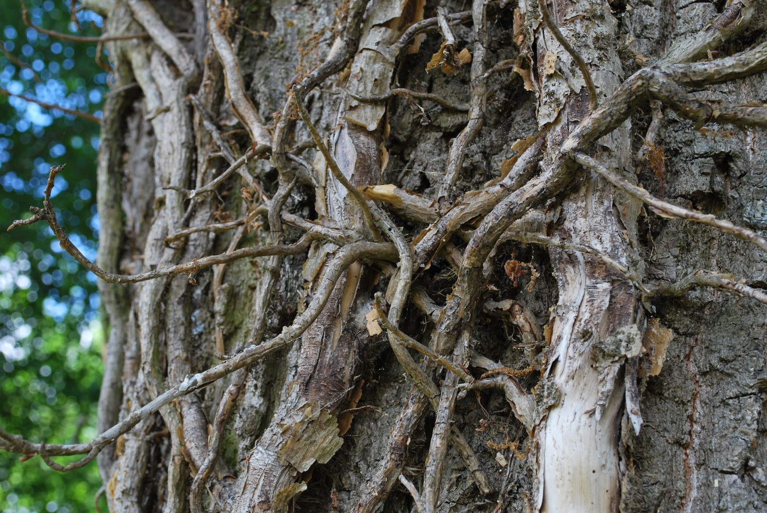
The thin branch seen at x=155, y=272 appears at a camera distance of 17.5 inches.
